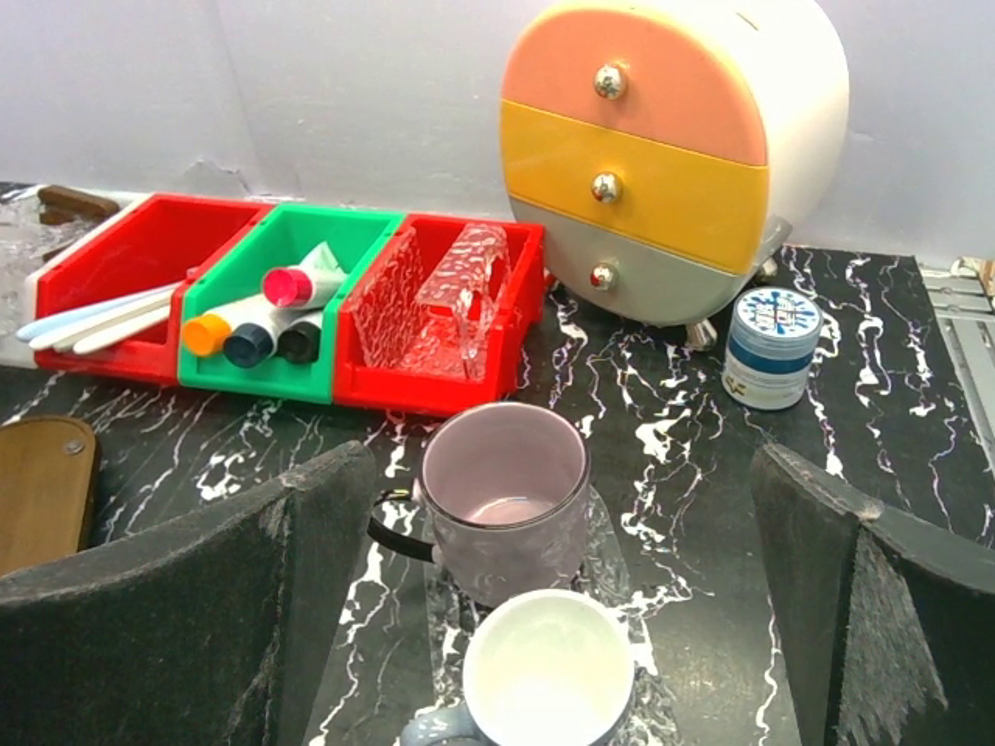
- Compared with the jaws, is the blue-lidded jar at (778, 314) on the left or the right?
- My answer: right.
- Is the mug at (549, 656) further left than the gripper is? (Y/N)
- Y
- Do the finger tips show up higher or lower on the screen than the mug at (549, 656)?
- In the picture, the finger tips appear higher than the mug at (549, 656).
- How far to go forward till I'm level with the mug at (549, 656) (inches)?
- The mug at (549, 656): 0.4 in.
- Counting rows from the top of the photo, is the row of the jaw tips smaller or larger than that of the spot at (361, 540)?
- The row number is smaller for the jaw tips.
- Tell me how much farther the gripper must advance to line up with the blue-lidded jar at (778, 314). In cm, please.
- 26.2 cm in the pointing direction.
